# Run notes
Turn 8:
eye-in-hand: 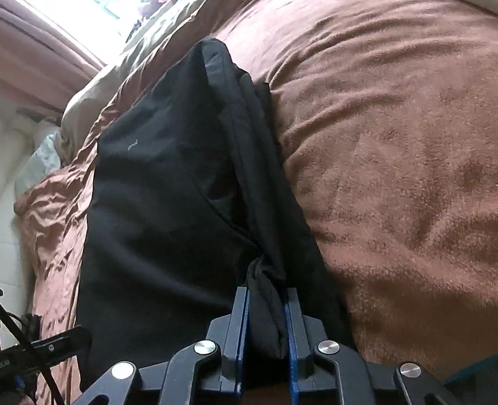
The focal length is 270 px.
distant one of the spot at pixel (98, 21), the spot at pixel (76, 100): The spot at pixel (98, 21).
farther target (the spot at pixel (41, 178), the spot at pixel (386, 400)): The spot at pixel (41, 178).
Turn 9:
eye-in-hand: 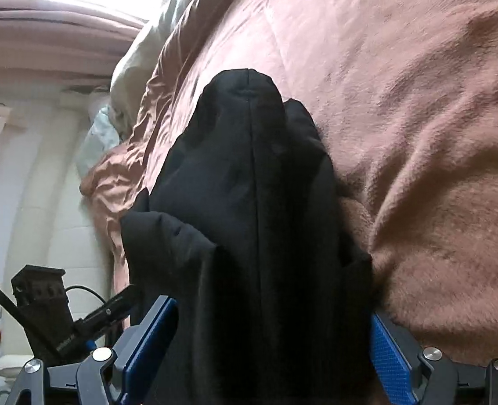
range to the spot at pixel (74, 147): 1.484 metres.
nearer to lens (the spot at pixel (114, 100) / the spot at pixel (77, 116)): The spot at pixel (114, 100).
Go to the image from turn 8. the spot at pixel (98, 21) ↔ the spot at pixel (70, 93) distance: 0.940 metres.
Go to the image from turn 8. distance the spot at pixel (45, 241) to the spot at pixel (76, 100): 0.716 metres.
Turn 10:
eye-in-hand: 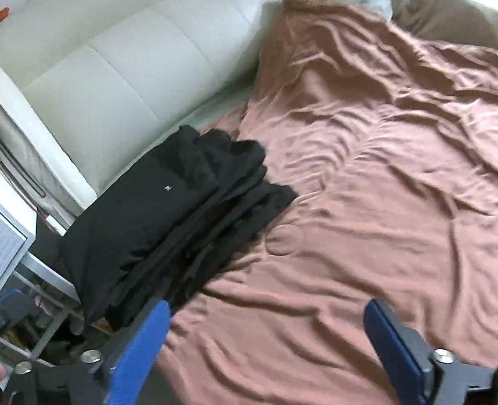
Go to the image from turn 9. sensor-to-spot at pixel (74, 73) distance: 1.368 metres.
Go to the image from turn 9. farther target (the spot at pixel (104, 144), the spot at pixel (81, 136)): The spot at pixel (81, 136).
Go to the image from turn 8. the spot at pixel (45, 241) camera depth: 0.961 metres.
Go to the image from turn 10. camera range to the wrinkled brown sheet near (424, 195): 0.446 metres.
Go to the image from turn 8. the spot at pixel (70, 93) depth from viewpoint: 1.458 metres.
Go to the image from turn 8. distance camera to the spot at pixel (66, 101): 1.480 metres.
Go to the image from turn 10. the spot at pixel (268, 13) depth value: 0.980 metres.
